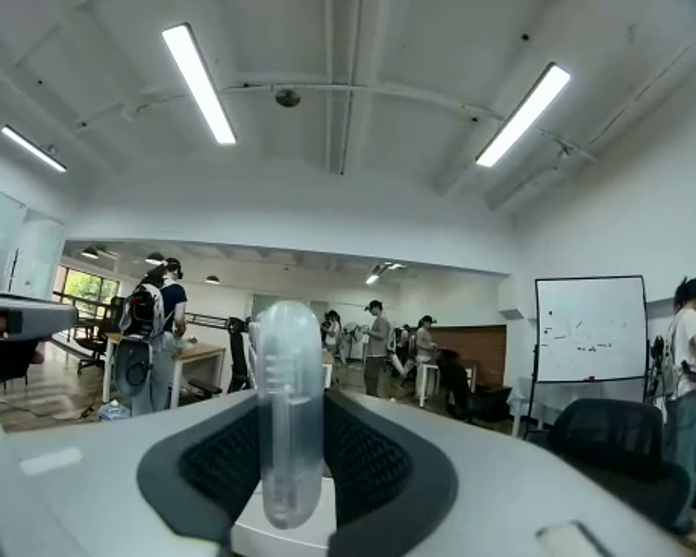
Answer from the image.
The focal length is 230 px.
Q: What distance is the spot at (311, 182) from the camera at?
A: Roughly 3030 millimetres
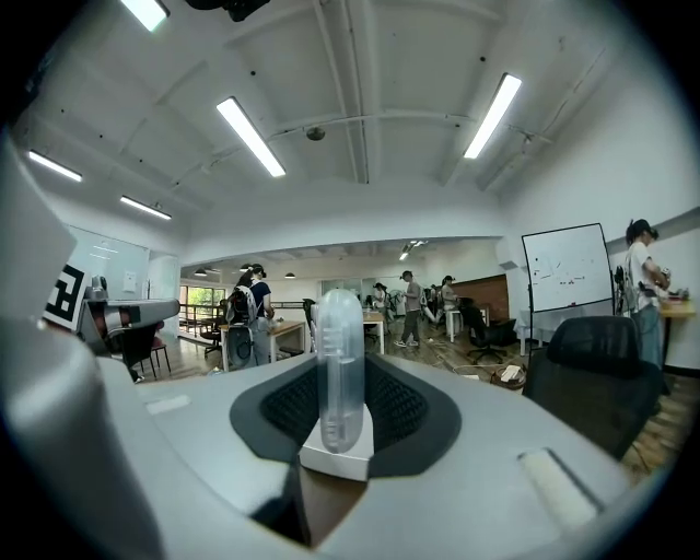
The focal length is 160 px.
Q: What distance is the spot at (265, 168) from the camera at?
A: Roughly 2527 millimetres
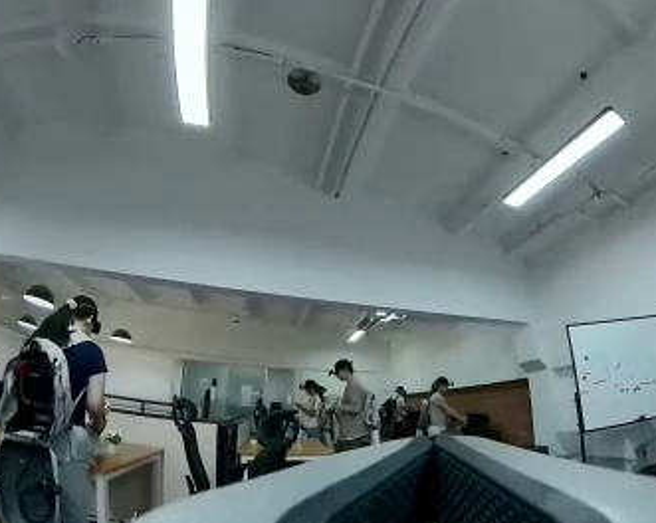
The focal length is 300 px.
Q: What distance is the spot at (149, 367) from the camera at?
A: Roughly 5246 millimetres
